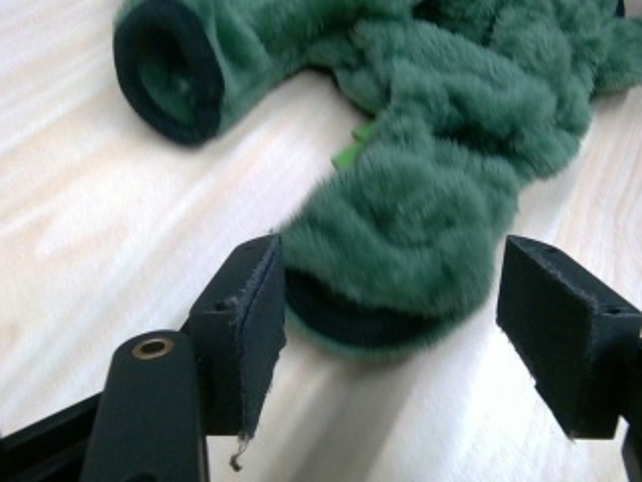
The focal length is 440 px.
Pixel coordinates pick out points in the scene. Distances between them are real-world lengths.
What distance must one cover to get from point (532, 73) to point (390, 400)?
4.89 inches

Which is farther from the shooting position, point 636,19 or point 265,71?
point 636,19

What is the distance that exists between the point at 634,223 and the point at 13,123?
0.247 meters

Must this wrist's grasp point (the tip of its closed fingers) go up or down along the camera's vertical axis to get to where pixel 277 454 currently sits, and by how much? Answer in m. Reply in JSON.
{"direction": "down", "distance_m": 0.051}

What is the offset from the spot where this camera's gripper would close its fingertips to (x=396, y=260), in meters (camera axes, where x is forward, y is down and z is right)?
(0.010, -0.002, 0.003)

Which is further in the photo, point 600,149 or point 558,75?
point 600,149

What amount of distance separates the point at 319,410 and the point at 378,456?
0.021 metres

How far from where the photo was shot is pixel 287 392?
5.07 inches

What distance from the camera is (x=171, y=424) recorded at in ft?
0.174

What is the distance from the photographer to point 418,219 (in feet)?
0.404

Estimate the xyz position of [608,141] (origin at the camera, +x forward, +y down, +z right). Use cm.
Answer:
(19.3, -4.7, 13.5)

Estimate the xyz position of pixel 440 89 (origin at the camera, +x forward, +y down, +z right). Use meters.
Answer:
(0.145, -0.052, 0.041)

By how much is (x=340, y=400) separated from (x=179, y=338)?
0.073m

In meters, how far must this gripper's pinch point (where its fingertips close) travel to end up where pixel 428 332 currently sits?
0.027

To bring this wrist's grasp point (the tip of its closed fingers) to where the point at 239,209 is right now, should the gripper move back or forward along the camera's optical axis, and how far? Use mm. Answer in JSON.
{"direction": "forward", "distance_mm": 46}

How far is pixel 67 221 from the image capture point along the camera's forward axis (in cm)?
15.1

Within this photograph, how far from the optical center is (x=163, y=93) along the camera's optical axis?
0.536ft

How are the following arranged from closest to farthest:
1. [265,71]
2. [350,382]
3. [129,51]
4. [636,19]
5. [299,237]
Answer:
[299,237] → [350,382] → [129,51] → [265,71] → [636,19]

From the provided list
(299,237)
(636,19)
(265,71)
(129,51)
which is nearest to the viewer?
(299,237)

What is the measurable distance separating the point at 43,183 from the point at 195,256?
6.1 centimetres

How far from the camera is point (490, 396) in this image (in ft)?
0.432

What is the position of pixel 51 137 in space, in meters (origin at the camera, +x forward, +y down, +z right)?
(0.168, -0.038, -0.099)

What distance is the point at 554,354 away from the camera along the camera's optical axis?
0.248 ft

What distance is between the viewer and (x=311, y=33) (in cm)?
17.4

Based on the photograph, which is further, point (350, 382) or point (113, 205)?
point (113, 205)

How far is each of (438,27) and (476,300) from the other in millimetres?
109

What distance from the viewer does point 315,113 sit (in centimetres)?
18.5
